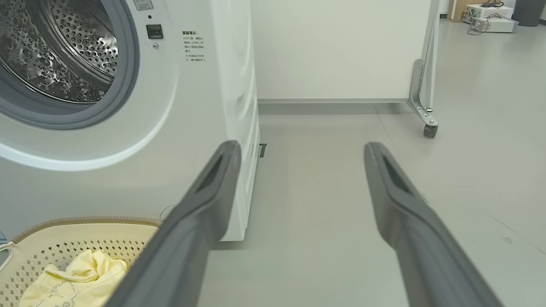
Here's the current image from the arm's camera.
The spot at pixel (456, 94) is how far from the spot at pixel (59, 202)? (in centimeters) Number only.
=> 144
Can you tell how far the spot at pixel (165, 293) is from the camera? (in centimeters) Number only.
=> 6
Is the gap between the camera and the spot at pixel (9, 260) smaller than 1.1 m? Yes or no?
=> Yes.
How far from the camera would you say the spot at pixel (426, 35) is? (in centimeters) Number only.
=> 102
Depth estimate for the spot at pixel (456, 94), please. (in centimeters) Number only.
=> 133
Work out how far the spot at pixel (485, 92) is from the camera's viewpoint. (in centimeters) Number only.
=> 135
